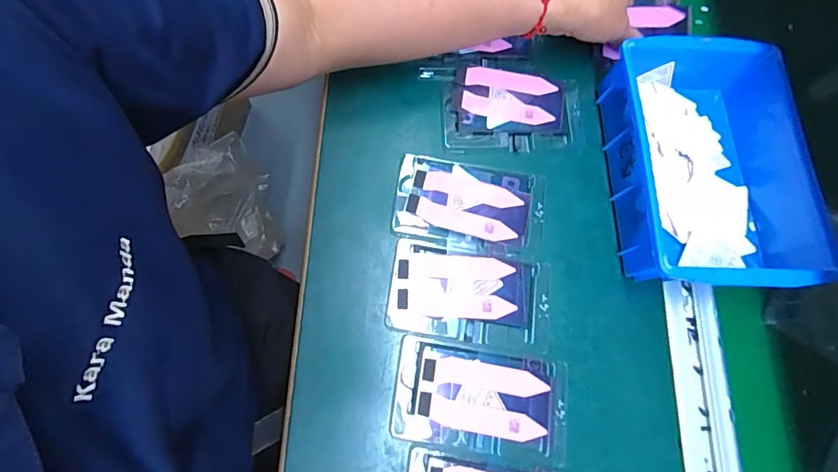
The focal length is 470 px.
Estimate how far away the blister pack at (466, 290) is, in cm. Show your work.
Opposite edges: (390, 282), (547, 308)
Real size ≈ 12.9 cm
Size in pixels = √((547 − 390)² + (308 − 282)²) = 159 px
Distance from the camera = focal length × real size ÷ size in pixels = 470 × 12.9 ÷ 159 = 38.1 cm
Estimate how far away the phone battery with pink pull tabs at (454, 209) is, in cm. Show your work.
Opposite edges: (395, 192), (531, 219)
Real size ≈ 12.0 cm
Size in pixels = √((531 − 395)² + (219 − 192)²) = 139 px
Distance from the camera = focal length × real size ÷ size in pixels = 470 × 12.0 ÷ 139 = 40.6 cm
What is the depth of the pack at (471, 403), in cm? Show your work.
Opposite edges: (394, 385), (554, 412)
Real size ≈ 12.3 cm
Size in pixels = √((554 − 394)² + (412 − 385)²) = 162 px
Distance from the camera = focal length × real size ÷ size in pixels = 470 × 12.3 ÷ 162 = 35.7 cm
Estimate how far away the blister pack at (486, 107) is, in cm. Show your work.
Opposite edges: (418, 77), (564, 85)
Real size ≈ 13.6 cm
Size in pixels = √((564 − 418)² + (85 − 77)²) = 146 px
Distance from the camera = focal length × real size ÷ size in pixels = 470 × 13.6 ÷ 146 = 43.8 cm
